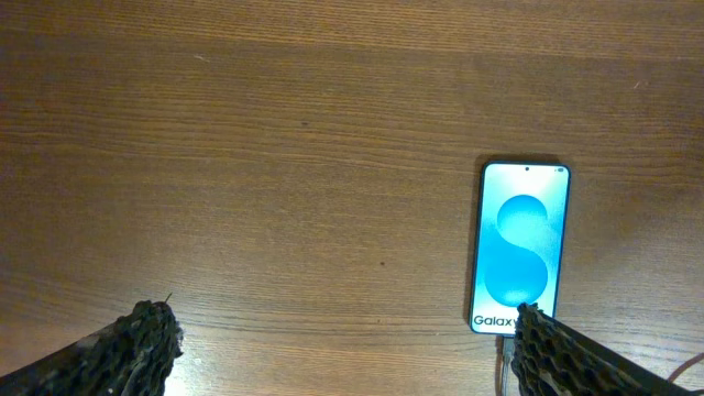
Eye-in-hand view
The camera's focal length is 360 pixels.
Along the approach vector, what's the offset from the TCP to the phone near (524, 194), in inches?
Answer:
To be level with the phone near (524, 194), the gripper must still advance 8 inches.
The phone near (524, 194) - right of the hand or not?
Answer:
yep
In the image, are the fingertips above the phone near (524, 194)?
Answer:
Nope.
